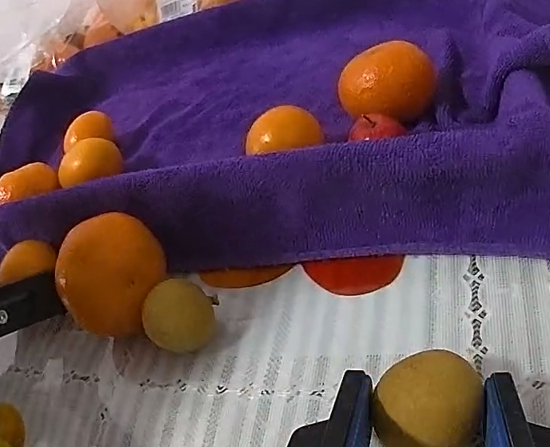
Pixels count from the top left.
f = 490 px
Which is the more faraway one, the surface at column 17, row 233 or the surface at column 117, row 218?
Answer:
the surface at column 17, row 233
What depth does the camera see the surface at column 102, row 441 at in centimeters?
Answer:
The camera is 15.0cm from the surface at column 102, row 441.
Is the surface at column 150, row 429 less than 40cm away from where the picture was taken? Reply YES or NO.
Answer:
YES
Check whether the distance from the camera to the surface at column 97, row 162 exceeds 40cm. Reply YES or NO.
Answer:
NO
